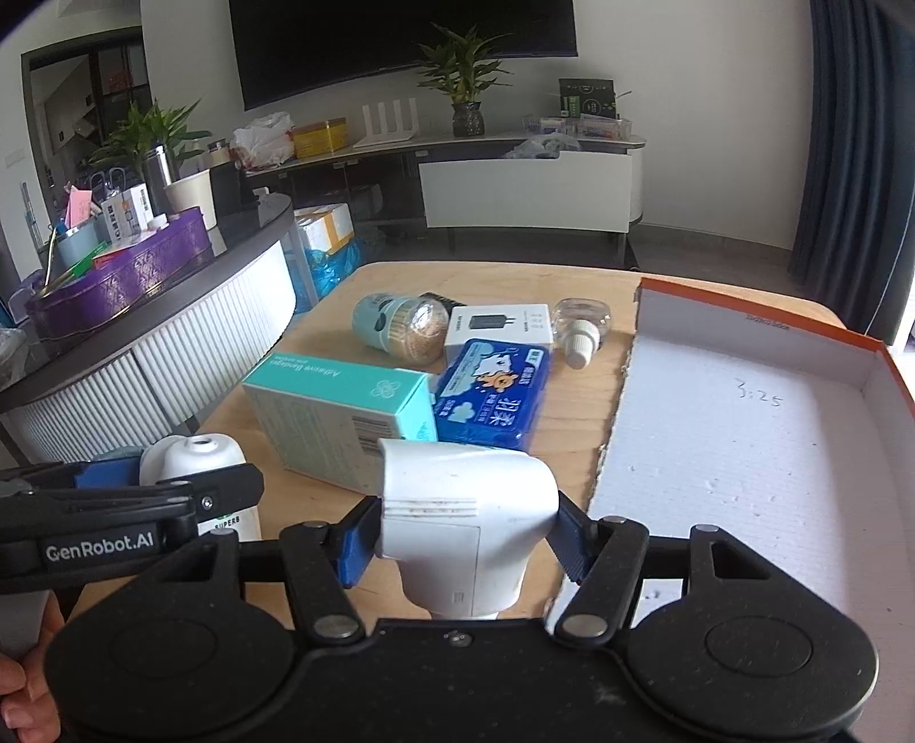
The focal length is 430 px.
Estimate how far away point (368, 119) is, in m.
1.346
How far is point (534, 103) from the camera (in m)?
1.213
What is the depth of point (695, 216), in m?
1.334
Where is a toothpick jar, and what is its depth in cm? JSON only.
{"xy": [404, 329], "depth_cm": 29.6}
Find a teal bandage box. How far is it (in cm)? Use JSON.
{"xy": [337, 412], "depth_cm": 18.4}
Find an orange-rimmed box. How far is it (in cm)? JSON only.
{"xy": [743, 435], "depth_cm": 22.3}
